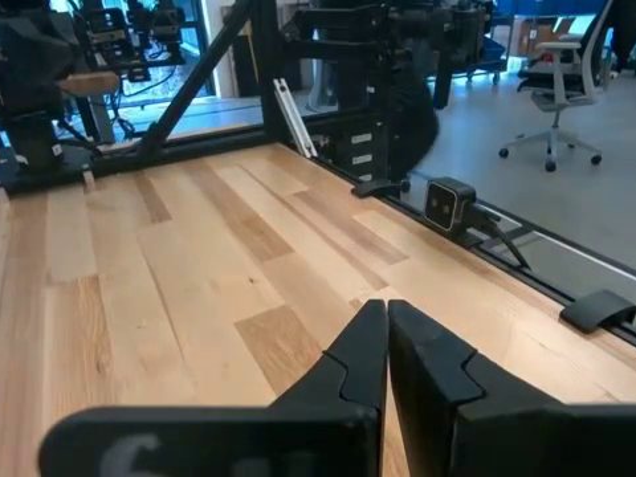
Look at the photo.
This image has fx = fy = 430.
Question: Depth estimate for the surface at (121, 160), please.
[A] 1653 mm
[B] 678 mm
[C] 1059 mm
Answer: [B] 678 mm

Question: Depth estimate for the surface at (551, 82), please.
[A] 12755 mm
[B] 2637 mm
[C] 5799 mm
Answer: [B] 2637 mm

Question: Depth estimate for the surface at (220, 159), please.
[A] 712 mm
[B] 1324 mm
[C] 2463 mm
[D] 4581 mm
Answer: [A] 712 mm

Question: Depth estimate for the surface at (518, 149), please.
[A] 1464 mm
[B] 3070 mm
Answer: [B] 3070 mm

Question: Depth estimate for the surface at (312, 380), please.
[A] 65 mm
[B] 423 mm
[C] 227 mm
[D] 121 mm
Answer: [A] 65 mm

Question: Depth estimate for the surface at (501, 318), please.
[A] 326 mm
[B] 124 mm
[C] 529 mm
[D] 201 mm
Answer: [A] 326 mm

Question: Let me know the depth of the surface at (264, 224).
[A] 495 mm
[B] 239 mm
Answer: [A] 495 mm

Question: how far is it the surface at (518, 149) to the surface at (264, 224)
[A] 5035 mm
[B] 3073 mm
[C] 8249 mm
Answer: [B] 3073 mm

